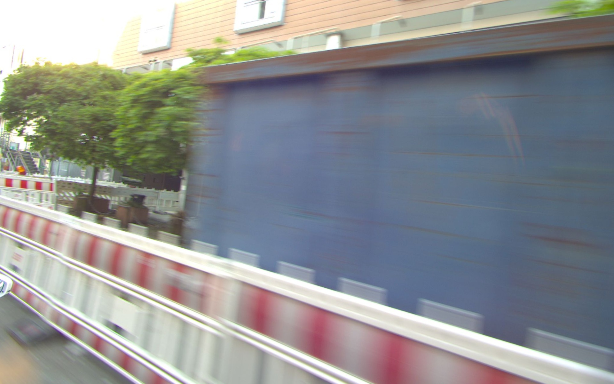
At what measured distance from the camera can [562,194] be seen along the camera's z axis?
1174mm

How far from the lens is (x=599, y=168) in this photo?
116cm

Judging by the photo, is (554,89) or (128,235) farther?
(128,235)

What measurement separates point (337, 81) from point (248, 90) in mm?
766

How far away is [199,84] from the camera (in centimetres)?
212

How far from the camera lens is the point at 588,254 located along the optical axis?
1179 millimetres

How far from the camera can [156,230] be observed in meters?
9.89

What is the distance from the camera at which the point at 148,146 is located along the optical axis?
5.76 meters

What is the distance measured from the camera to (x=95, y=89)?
32.2 ft

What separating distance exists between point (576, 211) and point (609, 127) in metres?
0.37

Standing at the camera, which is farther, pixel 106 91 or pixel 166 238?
pixel 106 91

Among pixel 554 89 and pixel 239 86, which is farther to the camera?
pixel 239 86

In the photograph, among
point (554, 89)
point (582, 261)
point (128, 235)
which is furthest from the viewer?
point (128, 235)

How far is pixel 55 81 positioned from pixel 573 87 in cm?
1247

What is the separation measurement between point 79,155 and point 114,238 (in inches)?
207

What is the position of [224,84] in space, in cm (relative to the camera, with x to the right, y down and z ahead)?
(-54, -73, 206)

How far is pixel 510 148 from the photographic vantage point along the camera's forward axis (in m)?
1.37

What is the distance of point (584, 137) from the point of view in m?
1.11

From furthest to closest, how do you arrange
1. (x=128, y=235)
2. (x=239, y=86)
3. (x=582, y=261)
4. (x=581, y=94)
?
1. (x=128, y=235)
2. (x=239, y=86)
3. (x=582, y=261)
4. (x=581, y=94)

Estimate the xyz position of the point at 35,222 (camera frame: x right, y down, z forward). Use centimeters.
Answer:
(-299, 23, 346)

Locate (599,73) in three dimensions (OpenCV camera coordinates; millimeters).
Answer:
(981, -414, 1064)

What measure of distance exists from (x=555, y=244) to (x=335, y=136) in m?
1.07

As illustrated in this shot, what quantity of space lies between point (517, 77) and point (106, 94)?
11338 millimetres
